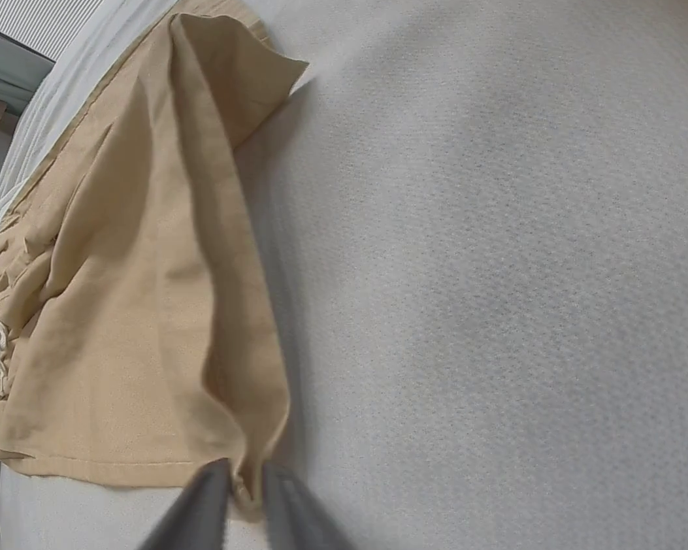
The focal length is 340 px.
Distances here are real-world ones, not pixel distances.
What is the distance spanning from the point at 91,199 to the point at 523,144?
0.181 meters

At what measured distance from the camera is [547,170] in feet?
0.283

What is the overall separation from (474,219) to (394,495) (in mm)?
77

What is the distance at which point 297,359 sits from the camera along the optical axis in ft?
0.362

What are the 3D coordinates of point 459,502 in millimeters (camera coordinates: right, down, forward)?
(33, 56, 78)

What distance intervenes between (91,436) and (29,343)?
10.8 centimetres

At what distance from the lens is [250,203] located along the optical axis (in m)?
0.138

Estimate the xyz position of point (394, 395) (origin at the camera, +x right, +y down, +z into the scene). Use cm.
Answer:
(1.5, 3.3, 9.3)

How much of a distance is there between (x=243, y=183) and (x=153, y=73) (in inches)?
2.36

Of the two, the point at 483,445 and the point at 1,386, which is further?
the point at 1,386

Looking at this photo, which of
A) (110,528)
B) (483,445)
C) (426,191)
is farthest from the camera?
(110,528)

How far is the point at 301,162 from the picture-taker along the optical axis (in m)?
0.130

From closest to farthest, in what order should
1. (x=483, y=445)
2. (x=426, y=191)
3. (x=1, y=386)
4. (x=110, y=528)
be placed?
(x=483, y=445)
(x=426, y=191)
(x=110, y=528)
(x=1, y=386)

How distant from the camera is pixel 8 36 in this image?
2.161 feet

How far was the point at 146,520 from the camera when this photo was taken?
11.9cm

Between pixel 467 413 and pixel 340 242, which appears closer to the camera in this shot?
pixel 467 413

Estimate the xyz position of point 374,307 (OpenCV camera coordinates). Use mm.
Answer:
(9, 9, 103)

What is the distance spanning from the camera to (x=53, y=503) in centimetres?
16.1

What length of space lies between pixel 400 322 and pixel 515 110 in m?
0.069

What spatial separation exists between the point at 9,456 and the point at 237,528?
30.3 cm

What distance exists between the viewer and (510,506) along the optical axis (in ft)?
0.238

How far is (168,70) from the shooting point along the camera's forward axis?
0.100 metres

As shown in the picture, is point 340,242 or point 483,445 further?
point 340,242
